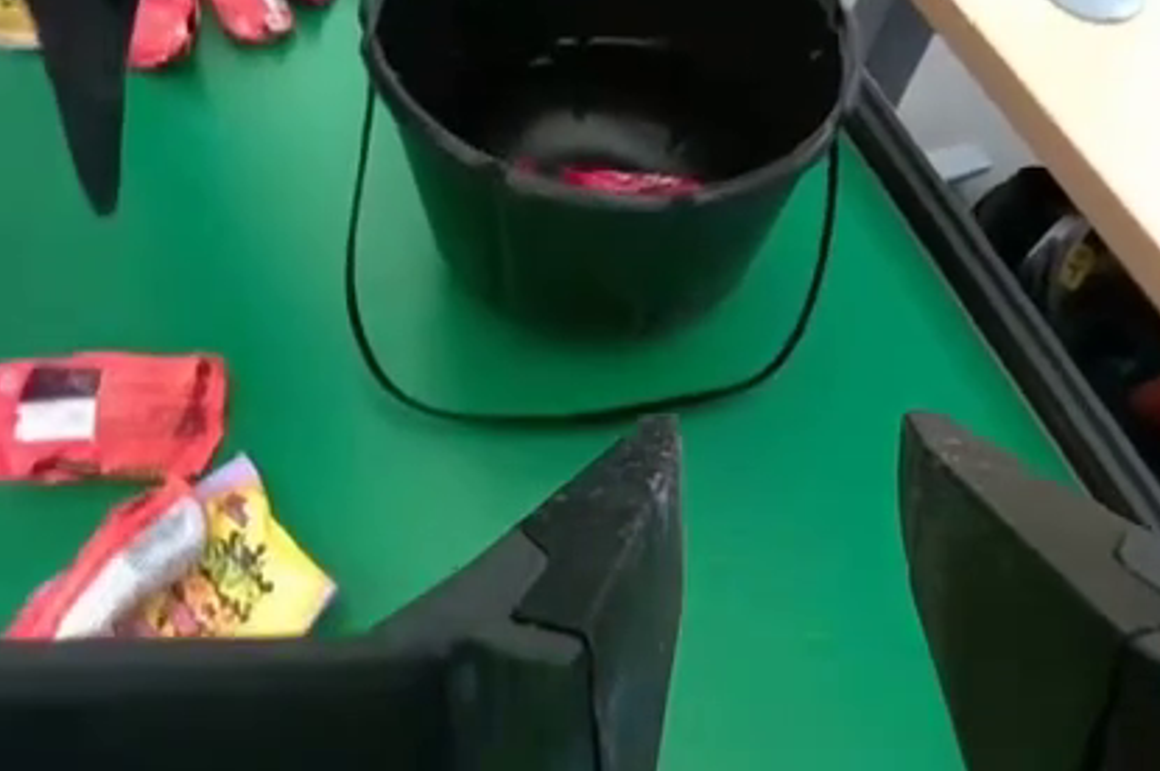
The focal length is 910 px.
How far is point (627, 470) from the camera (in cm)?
8.7
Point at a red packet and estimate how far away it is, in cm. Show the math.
Position in the image: (85, 414)
Endpoints: (92, 353), (92, 476)
Size in pixels = 476 - 353 = 123 px
Real size ≈ 4.6 cm
Distance = focal length × real size / size in pixels = 910 × 4.6 / 123 = 34.0 cm
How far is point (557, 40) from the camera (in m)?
0.424
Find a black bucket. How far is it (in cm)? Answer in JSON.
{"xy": [607, 32], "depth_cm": 42.7}
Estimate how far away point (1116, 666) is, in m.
0.060
